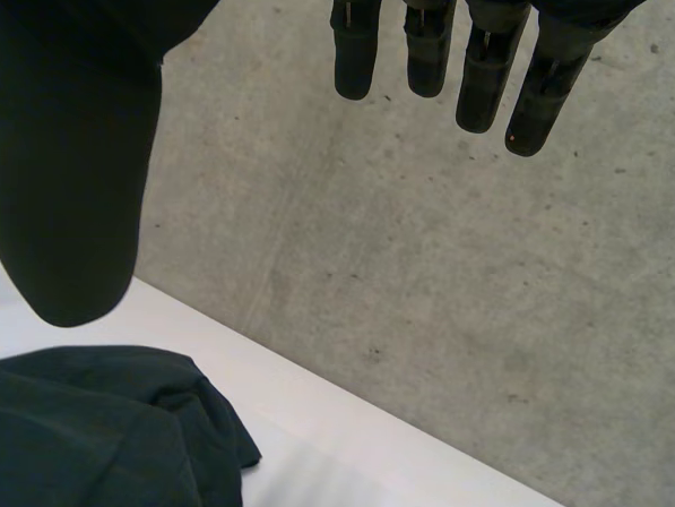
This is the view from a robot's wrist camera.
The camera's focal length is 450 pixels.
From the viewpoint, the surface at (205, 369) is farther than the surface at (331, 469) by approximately 83 millimeters.
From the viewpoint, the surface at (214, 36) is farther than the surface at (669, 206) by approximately 138 millimeters.
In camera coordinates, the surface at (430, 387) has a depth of 656 millimeters.
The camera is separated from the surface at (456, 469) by 607 millimeters.
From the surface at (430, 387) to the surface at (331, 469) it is 201 millimeters.
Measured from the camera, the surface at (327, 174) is 668 millimeters away.
